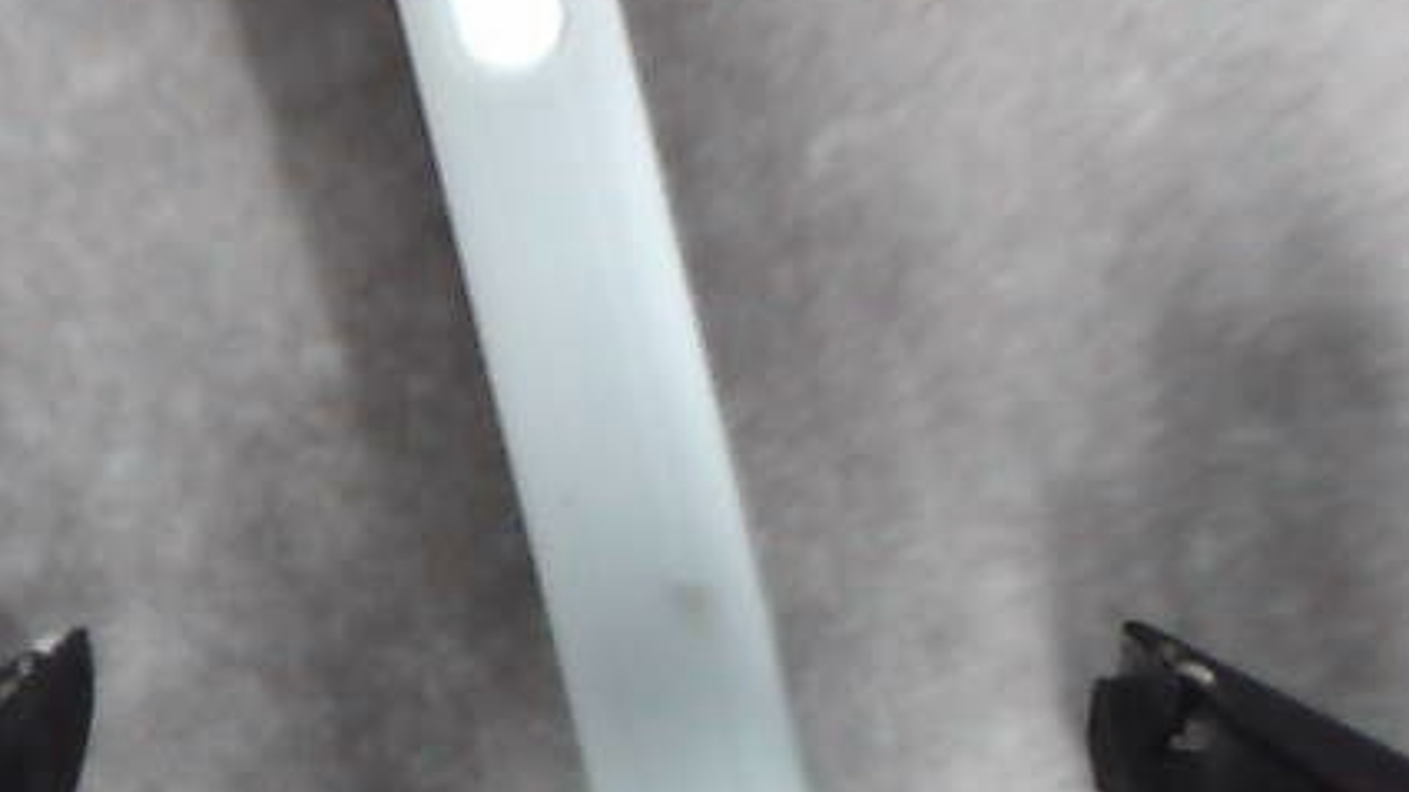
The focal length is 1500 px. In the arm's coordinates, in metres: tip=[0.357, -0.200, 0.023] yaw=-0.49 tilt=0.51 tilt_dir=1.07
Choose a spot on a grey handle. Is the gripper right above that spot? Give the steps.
Grey handle: at (598, 412)
Where the gripper would land: (604, 680)
Error right in the image ≈ -0.001 m
Error up in the image ≈ 0.022 m
Image right, in the arm's axes = (cos(yaw), sin(yaw)) = (cos(-0.49), sin(-0.49)) = (0.882, -0.471)
Image up, in the arm's axes = (-sin(yaw), cos(yaw)) = (0.471, 0.882)
Move = error right · image right + error up · image up = -0.001 · (0.882, -0.471) + 0.022 · (0.471, 0.882) = (0.009, 0.020) m
Goal = tip + move = (0.357, -0.200) + (0.009, 0.020) = (0.366, -0.180) m
Length of the move = √(0.009² + 0.020²) = 0.022 m
Lined up (within 0.02 m)? 0.022 ≥ 0.02, so no
